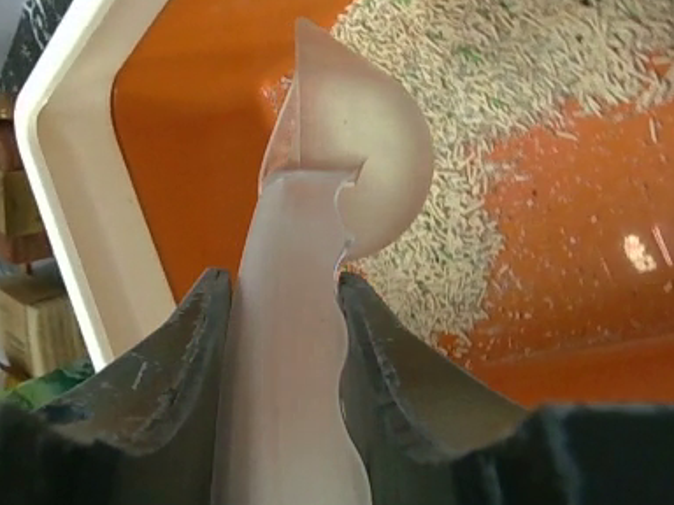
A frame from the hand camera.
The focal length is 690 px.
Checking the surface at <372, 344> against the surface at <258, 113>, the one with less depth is the surface at <372, 344>.
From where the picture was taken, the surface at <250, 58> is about 16.3 in away.
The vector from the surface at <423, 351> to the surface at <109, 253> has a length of 11.9 in.
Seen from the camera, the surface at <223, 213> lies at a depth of 16.8 in.
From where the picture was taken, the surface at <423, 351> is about 4.0 in away.
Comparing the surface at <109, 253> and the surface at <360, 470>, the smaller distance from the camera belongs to the surface at <360, 470>.
